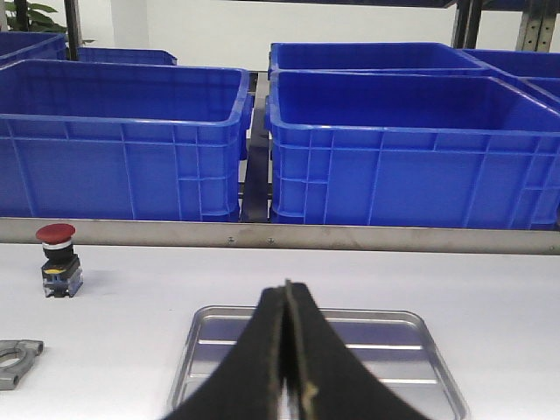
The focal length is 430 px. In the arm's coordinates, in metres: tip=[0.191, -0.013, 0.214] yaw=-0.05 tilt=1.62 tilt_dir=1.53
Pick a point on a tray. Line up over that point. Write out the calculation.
Tray: at (391, 341)
Where the gripper would land: below the image
Error right in the image: about 0.112 m
Error up in the image: about 0.262 m
Image right, in the arm's axes = (cos(yaw), sin(yaw)) = (cos(-0.05), sin(-0.05)) = (0.999, -0.050)
Image up, in the arm's axes = (-sin(yaw), cos(yaw)) = (0.050, 0.999)
Move = error right * image right + error up * image up = 0.112 * (0.999, -0.050) + 0.262 * (0.050, 0.999) = (0.125, 0.256) m
Goal = tip + move = (0.191, -0.013) + (0.125, 0.256) = (0.316, 0.243) m
Length of the move = sqrt(0.125^2 + 0.256^2) = 0.285 m
Already lined up (within 0.02 m)? 0.285 >= 0.02, so no
